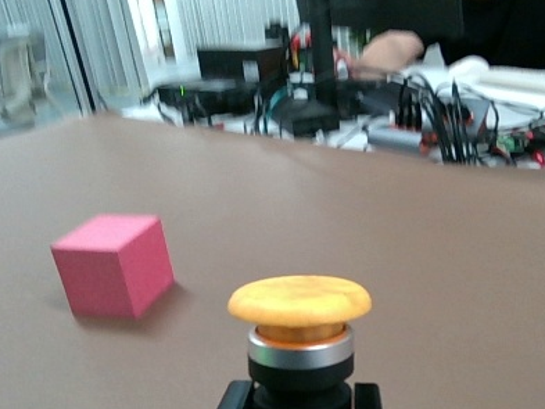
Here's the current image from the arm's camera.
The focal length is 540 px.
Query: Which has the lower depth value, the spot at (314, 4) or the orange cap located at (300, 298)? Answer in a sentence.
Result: Of the spot at (314, 4) and the orange cap located at (300, 298), the lower depth value goes to the orange cap located at (300, 298).
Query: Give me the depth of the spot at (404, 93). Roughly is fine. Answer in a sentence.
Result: Seen from the camera, the spot at (404, 93) lies at a depth of 30 in.
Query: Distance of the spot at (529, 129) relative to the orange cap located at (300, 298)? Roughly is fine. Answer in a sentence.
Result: The actual distance between the orange cap located at (300, 298) and the spot at (529, 129) is close to 27 in.
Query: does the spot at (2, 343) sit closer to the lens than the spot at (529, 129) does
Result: Yes.
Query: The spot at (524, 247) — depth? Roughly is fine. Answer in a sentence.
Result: The spot at (524, 247) lies at roughly 17 in from the camera.
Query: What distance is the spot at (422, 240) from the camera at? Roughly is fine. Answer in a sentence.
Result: Looking through the camera, the spot at (422, 240) is about 19 in away.
